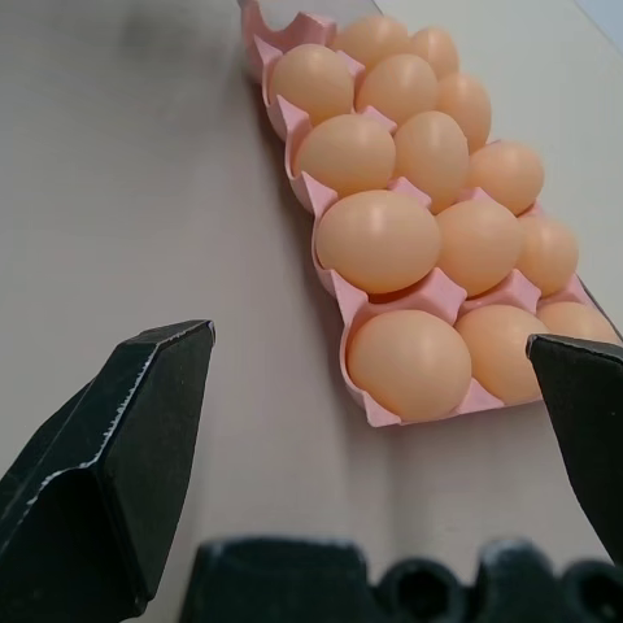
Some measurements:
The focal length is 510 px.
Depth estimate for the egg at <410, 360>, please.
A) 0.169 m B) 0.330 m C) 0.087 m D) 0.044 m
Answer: A
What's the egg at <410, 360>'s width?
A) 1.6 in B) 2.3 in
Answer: A
